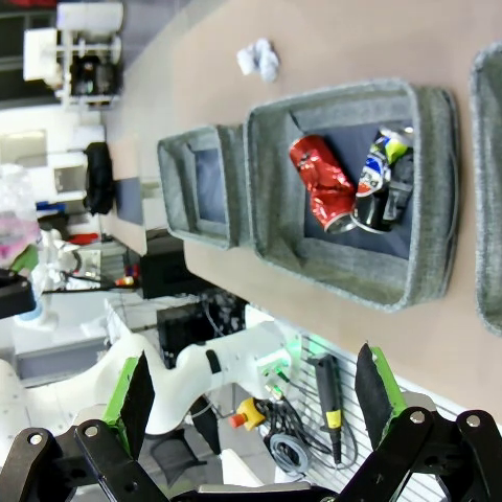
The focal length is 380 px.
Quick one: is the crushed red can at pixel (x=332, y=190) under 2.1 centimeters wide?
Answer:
no
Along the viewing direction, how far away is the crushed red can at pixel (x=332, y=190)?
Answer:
45 centimeters
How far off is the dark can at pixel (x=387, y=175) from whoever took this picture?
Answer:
36 centimeters
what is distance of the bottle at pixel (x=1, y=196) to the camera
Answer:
29 centimeters
